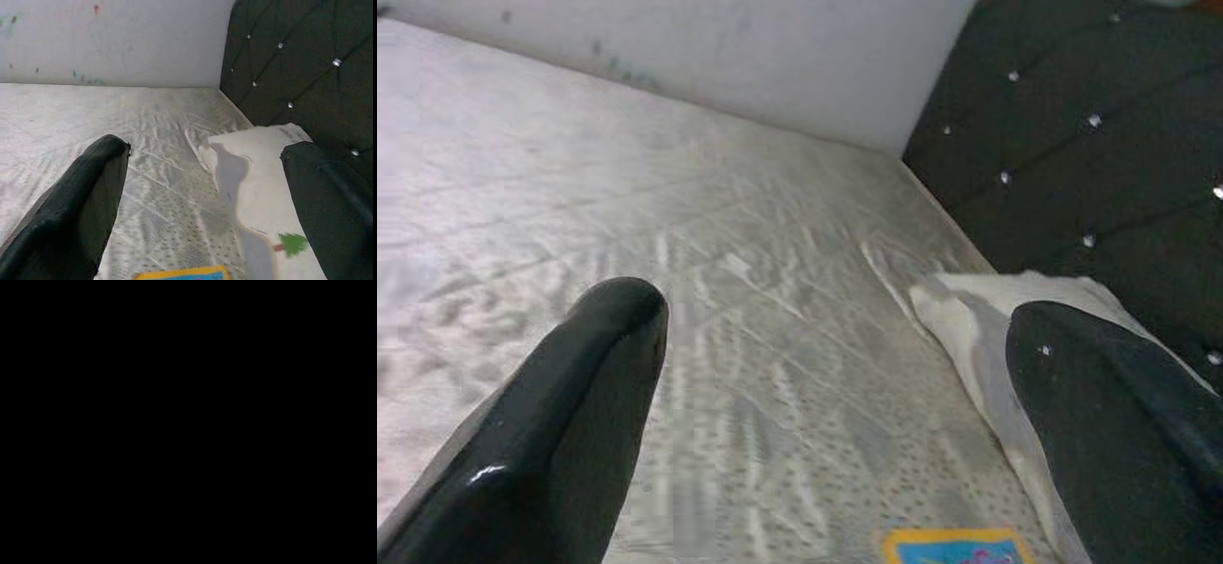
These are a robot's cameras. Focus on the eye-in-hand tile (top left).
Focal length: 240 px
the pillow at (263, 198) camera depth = 48 centimetres
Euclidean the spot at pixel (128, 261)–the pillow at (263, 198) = 30 centimetres
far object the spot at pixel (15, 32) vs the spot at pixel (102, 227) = The spot at pixel (15, 32)
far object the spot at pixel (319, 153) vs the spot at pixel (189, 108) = The spot at pixel (189, 108)
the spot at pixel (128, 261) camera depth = 48 centimetres
